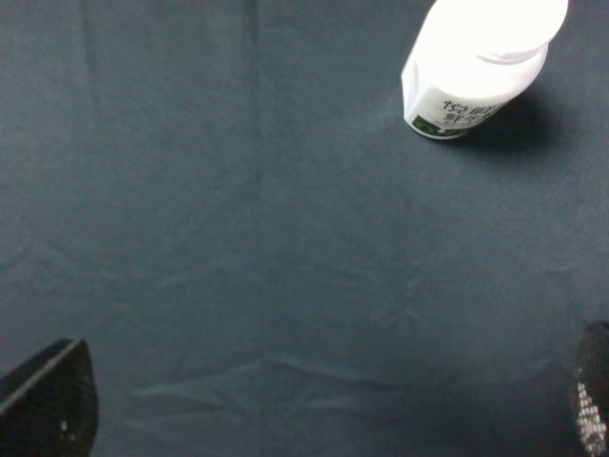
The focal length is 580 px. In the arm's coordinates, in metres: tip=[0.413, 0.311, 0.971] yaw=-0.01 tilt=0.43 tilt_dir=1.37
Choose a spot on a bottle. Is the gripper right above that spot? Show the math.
Bottle: at (479, 52)
Spot straight below the gripper: (281, 286)
Error right in the image ≈ 0.077 m
Error up in the image ≈ 0.105 m
Image right, in the arm's axes = (cos(yaw), sin(yaw)) = (cos(-0.01), sin(-0.01)) = (1.000, -0.010)
Image up, in the arm's axes = (-sin(yaw), cos(yaw)) = (0.010, 1.000)
Move = error right * image right + error up * image up = 0.077 * (1.000, -0.010) + 0.105 * (0.010, 1.000) = (0.078, 0.104) m
New position = tip + move = (0.413, 0.311) + (0.078, 0.104) = (0.491, 0.415) m
Length of the move = sqrt(0.078^2 + 0.104^2) = 0.130 m
Lined up (within 0.02 m)? 0.130 >= 0.02, so no
